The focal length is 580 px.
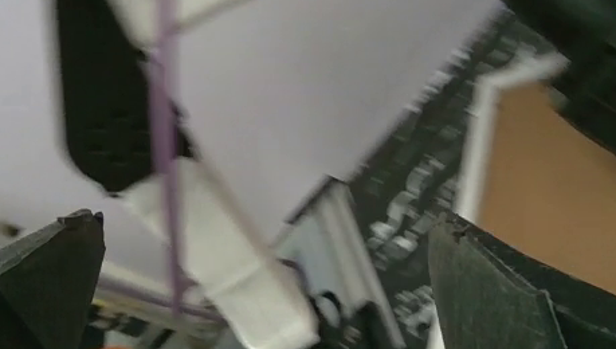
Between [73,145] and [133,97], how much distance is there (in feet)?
0.149

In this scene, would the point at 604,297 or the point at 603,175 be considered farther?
the point at 603,175

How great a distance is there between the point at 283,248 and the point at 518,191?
37.6cm

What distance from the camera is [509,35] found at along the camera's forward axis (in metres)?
0.629

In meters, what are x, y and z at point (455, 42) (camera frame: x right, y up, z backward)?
(0.176, 0.158, -0.695)

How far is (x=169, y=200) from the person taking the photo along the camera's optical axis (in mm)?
360

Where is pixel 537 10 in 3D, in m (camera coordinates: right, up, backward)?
(0.147, 0.105, -0.372)

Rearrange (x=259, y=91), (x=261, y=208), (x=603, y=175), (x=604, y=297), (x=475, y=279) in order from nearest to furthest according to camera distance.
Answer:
(x=604, y=297)
(x=475, y=279)
(x=603, y=175)
(x=259, y=91)
(x=261, y=208)

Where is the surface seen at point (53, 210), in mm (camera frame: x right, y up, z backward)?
(-320, -45, -719)

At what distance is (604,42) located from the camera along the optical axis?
0.359 metres

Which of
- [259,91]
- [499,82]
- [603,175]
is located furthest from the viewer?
[259,91]

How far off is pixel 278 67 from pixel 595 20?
0.379 m

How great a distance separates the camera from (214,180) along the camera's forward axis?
0.379m

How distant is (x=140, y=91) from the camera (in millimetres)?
321

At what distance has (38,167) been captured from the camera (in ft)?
2.227

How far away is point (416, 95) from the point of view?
0.714 m

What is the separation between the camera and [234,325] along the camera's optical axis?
43.4 cm

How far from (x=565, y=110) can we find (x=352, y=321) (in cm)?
34.7

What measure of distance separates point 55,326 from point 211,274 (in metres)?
0.293

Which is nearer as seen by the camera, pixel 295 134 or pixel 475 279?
pixel 475 279

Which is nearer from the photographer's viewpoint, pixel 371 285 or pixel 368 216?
pixel 371 285

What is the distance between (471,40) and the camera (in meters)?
0.674

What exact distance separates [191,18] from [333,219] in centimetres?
44.3
